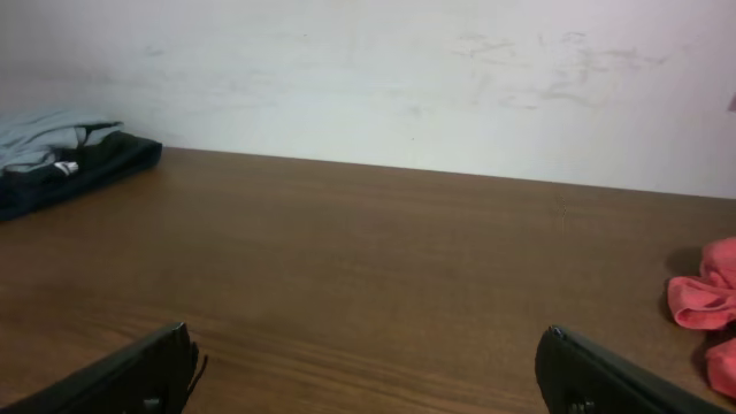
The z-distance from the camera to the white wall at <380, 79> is 0.568m.
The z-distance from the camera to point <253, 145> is 0.675m.
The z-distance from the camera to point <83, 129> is 0.565m.
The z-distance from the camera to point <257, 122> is 0.650m.
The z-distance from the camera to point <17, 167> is 0.505m.
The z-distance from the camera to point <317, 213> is 0.497m.
